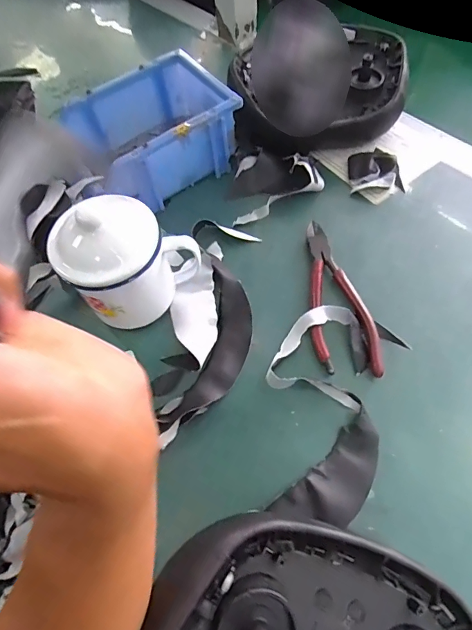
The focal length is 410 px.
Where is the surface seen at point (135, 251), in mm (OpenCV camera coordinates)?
(-76, -48, 314)

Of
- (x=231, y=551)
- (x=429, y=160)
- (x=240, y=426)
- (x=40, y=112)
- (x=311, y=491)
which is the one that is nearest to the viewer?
(x=231, y=551)

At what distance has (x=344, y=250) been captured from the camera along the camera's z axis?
392 mm

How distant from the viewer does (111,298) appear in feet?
1.08

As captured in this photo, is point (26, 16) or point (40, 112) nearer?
point (40, 112)

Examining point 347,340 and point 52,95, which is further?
point 52,95

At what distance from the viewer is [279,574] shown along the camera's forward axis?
216 mm

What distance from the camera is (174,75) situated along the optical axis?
1.543 ft

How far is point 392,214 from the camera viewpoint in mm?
418

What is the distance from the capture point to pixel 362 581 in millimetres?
224

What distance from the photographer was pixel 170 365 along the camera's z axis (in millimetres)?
355

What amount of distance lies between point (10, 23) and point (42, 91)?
0.48 m

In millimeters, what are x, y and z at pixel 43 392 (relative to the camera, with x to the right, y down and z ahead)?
(-55, 22, 118)

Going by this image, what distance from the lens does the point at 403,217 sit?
41.4cm

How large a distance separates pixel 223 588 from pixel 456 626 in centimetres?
12.9

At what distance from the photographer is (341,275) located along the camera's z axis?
37.6 cm

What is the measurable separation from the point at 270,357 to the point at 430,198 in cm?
24.1

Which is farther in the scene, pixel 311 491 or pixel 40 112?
pixel 40 112

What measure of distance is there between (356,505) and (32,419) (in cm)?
25.3

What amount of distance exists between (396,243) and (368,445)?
0.20m

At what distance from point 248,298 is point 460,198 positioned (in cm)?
24.3

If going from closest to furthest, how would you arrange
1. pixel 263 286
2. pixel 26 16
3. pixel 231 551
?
pixel 231 551 → pixel 263 286 → pixel 26 16

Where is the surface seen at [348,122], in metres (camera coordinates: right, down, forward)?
(0.116, -0.197, 0.425)
